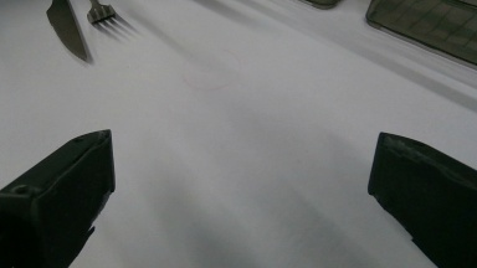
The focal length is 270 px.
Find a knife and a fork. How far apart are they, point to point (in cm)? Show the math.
Knife: at (62, 21), depth ~ 23.7 cm
Fork: at (101, 13), depth ~ 23.5 cm
Difference in the image plane ~ 3.6 cm
Depth difference = 23.7 - 23.5 = 0.2 cm
Total distance = sqrt(difference in the image plane**2 + depth difference**2) = sqrt(3.6**2 + 0.2**2) = 3.6 cm
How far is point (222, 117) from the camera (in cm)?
15.5
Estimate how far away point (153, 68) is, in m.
0.19
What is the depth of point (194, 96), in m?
0.17
